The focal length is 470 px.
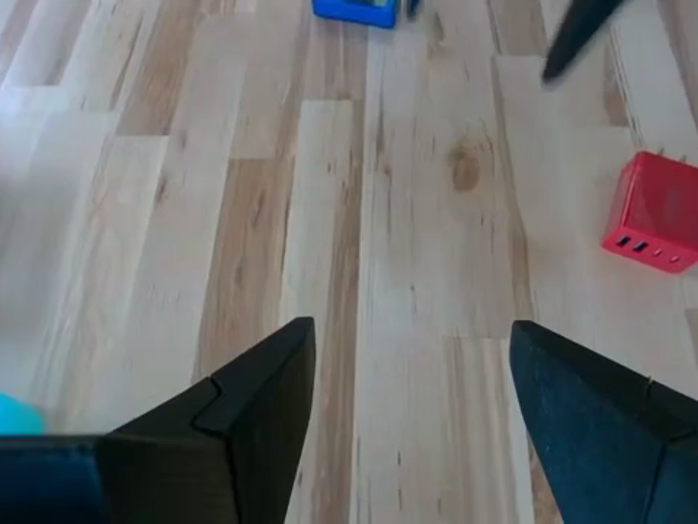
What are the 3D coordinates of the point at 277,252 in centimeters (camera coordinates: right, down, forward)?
(-4.3, -0.6, 28.5)

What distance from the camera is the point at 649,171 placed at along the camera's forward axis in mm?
259

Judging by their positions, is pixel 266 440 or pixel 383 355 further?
pixel 383 355

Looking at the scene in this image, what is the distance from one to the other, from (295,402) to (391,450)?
0.164m

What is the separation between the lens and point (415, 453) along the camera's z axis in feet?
0.768

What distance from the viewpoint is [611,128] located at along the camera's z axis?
306mm

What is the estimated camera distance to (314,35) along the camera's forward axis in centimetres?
35.7

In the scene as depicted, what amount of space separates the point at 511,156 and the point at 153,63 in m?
0.268

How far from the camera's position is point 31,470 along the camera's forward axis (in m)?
0.035

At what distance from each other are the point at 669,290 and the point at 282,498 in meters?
0.263

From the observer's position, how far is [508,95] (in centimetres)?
32.3

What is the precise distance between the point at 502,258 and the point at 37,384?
270mm

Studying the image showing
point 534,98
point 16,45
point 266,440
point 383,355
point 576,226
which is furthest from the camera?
point 16,45

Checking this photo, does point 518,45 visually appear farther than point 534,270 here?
Yes

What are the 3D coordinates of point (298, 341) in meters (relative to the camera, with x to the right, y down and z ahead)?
(-0.010, 0.015, 0.091)

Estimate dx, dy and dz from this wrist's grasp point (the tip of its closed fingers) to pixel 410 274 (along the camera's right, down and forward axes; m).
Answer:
(0.021, -0.013, 0.165)

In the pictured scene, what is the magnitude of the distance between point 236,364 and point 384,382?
179 millimetres

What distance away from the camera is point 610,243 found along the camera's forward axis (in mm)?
265

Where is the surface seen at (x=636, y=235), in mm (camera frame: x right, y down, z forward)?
(157, -15, 249)

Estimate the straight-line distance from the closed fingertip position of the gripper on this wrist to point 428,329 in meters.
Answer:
0.155

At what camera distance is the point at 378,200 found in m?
0.296

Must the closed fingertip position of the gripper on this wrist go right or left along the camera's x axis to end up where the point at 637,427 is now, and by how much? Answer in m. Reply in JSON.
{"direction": "right", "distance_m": 0.024}

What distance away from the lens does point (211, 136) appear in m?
0.324

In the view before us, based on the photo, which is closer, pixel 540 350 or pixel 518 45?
pixel 540 350

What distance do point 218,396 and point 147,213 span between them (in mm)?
262

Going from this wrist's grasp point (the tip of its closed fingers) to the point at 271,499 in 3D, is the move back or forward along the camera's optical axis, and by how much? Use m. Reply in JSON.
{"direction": "back", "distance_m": 0.032}

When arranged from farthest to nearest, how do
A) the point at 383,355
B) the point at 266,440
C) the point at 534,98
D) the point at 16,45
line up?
the point at 16,45 > the point at 534,98 > the point at 383,355 > the point at 266,440
